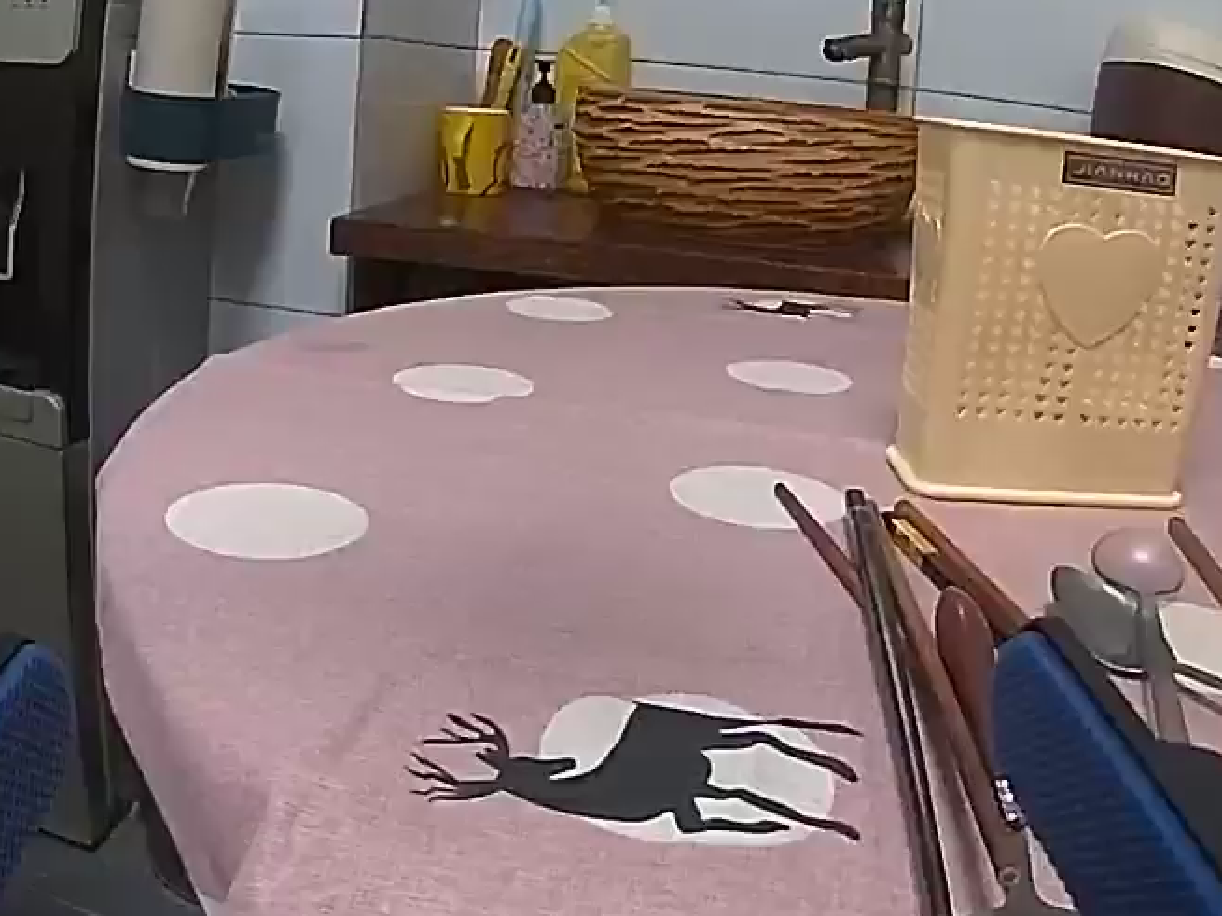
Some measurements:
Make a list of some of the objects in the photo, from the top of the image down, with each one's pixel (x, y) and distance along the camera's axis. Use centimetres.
- yellow cup: [472, 140], 139.2 cm
- woven basin: [747, 165], 107.9 cm

